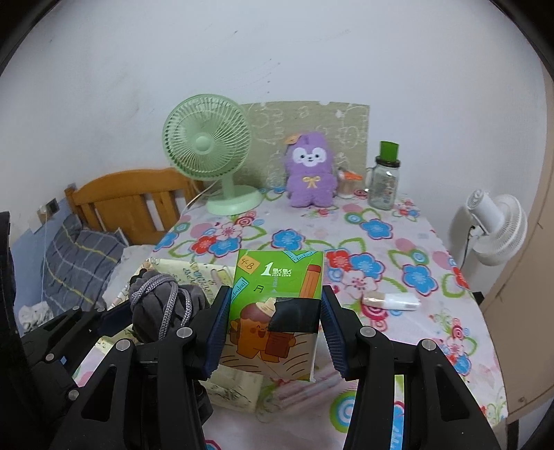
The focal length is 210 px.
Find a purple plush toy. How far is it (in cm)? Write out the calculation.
Position in the image: (312, 170)
Opposite edges: (286, 171), (333, 169)
Apparent span = sqrt((333 - 286)^2 + (171 - 169)^2) = 47 px
Real span: about 13.2 cm
Depth = focal length * real span / apparent span = 210 * 13.2 / 47 = 59.0 cm
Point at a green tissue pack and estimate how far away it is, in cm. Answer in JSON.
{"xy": [277, 305], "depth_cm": 10.2}
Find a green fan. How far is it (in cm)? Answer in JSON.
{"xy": [208, 145], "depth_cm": 42.1}
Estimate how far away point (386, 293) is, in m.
0.300
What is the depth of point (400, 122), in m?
0.514
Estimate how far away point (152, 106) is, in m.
0.562
